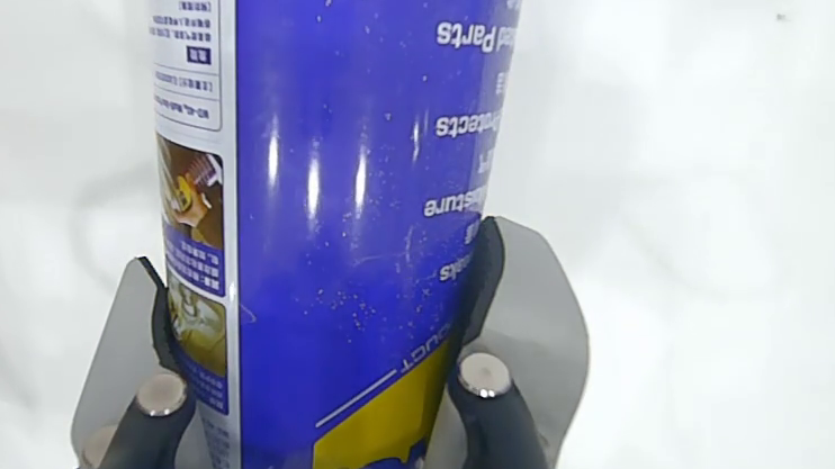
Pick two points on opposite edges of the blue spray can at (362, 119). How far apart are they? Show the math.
Real size ~ 5.4 cm
Edge pixels: (155, 119), (500, 119)
Size in the image = 500 - 155 = 345 px
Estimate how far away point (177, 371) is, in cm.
9.7
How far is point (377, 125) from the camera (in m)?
0.074
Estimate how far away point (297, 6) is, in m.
0.067
